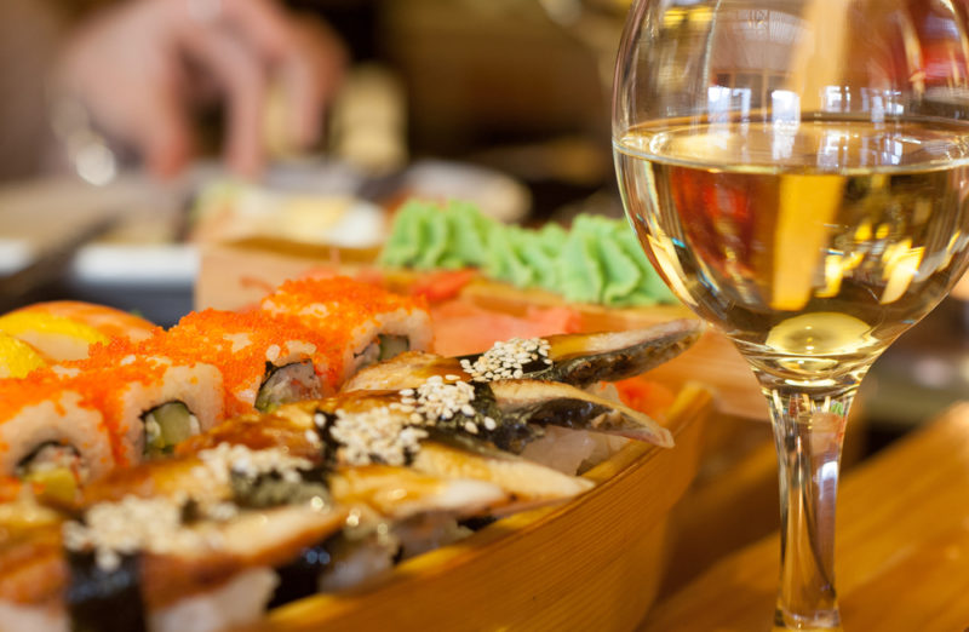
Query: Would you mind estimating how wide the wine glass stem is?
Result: Approximately 11mm
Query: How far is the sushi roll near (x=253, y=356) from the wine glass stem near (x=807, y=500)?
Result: Approximately 119mm
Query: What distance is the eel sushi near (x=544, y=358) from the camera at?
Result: Approximately 305mm
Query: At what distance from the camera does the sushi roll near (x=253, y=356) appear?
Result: Approximately 310mm
